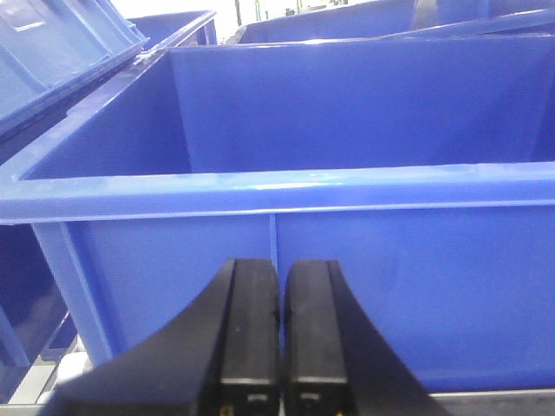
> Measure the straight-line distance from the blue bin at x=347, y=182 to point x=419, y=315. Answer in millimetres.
around 110 millimetres
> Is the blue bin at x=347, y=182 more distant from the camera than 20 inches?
no
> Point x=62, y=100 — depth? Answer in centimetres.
around 39.6 centimetres
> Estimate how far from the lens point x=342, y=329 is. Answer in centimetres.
around 9.0 centimetres
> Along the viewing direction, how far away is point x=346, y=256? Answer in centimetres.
around 22.6 centimetres
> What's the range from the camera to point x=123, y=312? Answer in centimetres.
around 24.9 centimetres
